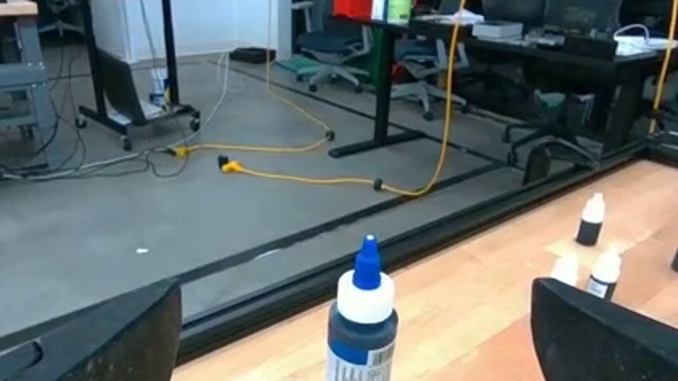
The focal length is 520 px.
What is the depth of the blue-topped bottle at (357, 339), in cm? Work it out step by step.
True size ≈ 3.2 cm
Edge pixels: (328, 338), (394, 342)
Size in pixels = √((394 - 328)² + (342 - 338)²) = 66 px
Distance = focal length · true size / size in pixels = 520 · 3.2 / 66 = 25.2 cm
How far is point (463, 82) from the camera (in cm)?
359.0
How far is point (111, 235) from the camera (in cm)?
207.4
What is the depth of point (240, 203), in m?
2.375
